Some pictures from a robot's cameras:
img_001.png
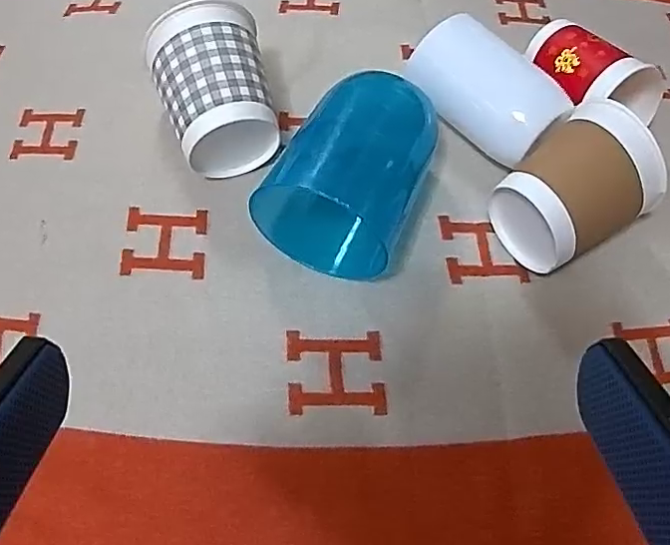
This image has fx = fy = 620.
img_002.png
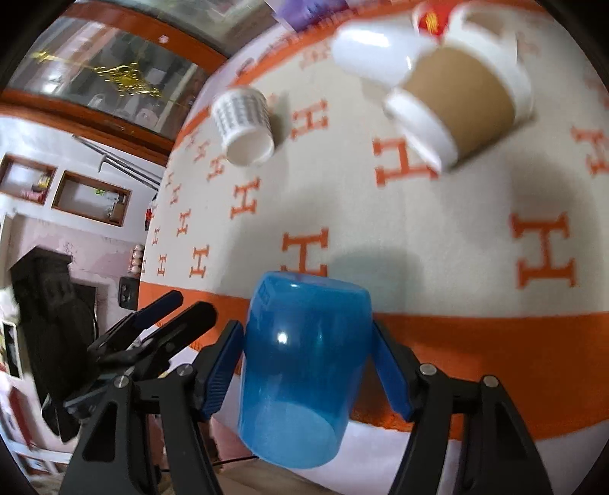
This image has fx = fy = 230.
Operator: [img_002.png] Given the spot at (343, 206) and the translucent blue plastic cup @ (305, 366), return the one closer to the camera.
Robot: Out of the spot at (343, 206) and the translucent blue plastic cup @ (305, 366), closest to the camera is the translucent blue plastic cup @ (305, 366).
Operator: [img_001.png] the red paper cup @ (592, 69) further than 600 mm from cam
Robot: nope
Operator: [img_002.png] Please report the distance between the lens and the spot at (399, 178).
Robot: From where the picture was taken, the spot at (399, 178) is about 142 mm away.
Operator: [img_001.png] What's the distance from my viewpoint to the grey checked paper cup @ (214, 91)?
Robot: The distance between the lens and the grey checked paper cup @ (214, 91) is 304 mm.
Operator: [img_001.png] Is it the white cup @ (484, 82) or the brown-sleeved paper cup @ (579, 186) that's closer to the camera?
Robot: Weighing the white cup @ (484, 82) against the brown-sleeved paper cup @ (579, 186) for camera distance, the nearer is the brown-sleeved paper cup.
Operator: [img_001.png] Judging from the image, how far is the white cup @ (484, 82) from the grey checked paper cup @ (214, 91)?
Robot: Measured point to point, the white cup @ (484, 82) and the grey checked paper cup @ (214, 91) are 153 mm apart.
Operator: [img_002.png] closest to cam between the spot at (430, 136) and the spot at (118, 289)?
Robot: Of the spot at (430, 136) and the spot at (118, 289), the shallower in depth is the spot at (430, 136).
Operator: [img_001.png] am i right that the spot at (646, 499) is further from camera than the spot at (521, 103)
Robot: nope
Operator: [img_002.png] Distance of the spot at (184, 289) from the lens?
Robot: From the lens, the spot at (184, 289) is about 301 mm away.
